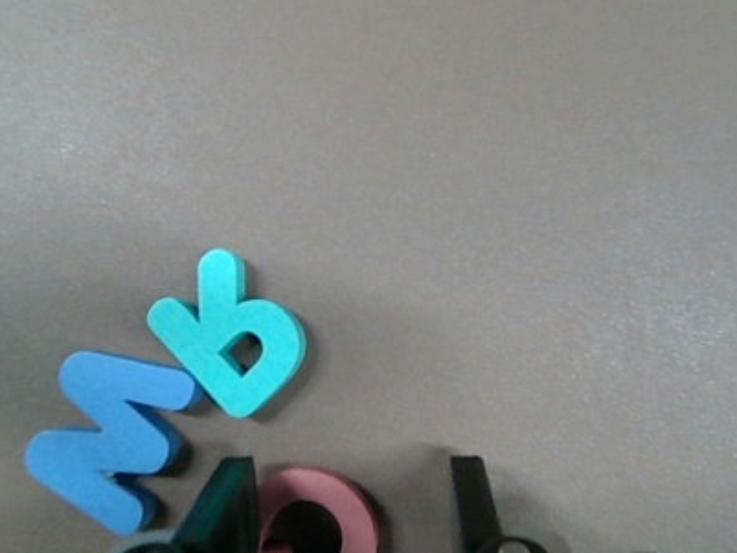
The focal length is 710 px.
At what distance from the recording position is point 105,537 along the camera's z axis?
17.3 cm

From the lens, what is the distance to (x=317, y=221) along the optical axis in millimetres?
175

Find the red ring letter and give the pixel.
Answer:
(348,531)

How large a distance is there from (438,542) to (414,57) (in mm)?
117

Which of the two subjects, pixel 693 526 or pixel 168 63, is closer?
pixel 693 526

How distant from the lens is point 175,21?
18.2 centimetres

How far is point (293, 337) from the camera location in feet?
0.54

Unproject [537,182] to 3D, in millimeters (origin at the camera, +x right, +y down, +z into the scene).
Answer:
(41, -23, 171)

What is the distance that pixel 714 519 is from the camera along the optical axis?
0.16 m

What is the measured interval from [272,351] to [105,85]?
0.08 metres

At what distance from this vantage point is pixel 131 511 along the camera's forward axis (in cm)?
16.5

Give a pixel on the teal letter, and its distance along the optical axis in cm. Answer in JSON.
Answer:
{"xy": [232, 338], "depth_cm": 16.7}

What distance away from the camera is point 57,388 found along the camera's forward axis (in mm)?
177

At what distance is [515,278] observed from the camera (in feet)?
0.56

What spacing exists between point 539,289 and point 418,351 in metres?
0.03

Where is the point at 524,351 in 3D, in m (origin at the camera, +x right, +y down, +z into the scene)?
(0.037, 0.018, 0.168)

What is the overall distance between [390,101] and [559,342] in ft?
0.23
